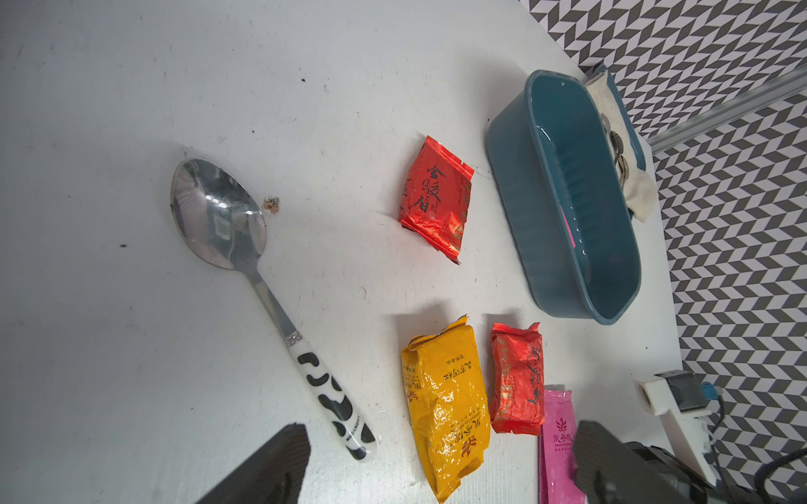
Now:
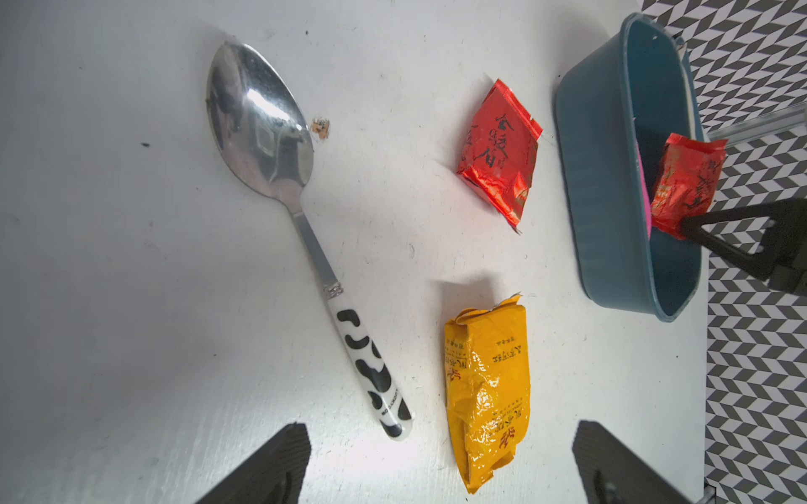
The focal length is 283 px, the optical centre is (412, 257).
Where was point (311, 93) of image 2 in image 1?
[261, 178]
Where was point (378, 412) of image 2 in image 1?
[343, 439]
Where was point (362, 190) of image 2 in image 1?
[313, 249]
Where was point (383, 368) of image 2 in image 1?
[344, 399]
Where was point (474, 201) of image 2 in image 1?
[418, 241]
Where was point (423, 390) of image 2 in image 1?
[387, 414]
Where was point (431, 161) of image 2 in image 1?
[374, 213]
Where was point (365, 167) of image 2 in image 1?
[314, 229]
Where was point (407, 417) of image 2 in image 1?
[371, 440]
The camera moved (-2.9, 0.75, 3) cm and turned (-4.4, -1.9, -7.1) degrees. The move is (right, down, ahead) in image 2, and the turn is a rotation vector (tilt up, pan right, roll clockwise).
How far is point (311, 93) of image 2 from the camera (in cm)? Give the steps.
Same point in image 1: (261, 178)
Lens distortion: small, but non-square pixels can throw off triangulation
Estimated depth ≈ 14.0 cm
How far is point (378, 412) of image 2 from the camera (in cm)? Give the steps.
Same point in image 1: (343, 439)
Lens distortion: small, but non-square pixels can throw off triangulation
Estimated depth ≈ 14.6 cm
